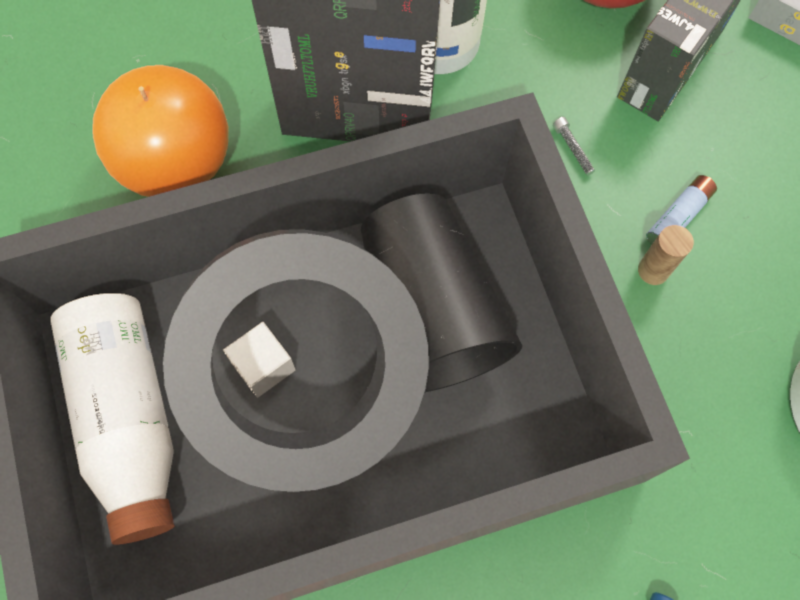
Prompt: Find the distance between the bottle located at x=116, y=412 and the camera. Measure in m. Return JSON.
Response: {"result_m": 0.423}

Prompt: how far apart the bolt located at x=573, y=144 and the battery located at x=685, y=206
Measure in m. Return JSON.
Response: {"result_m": 0.075}

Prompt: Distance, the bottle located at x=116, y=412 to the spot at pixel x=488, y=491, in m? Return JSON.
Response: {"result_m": 0.192}

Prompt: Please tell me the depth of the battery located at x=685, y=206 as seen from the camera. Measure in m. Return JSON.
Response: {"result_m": 0.501}

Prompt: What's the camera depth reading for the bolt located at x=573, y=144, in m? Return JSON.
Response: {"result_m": 0.523}

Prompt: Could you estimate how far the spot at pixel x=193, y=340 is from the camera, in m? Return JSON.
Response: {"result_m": 0.371}

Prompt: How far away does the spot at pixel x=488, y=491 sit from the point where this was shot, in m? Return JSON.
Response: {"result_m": 0.457}

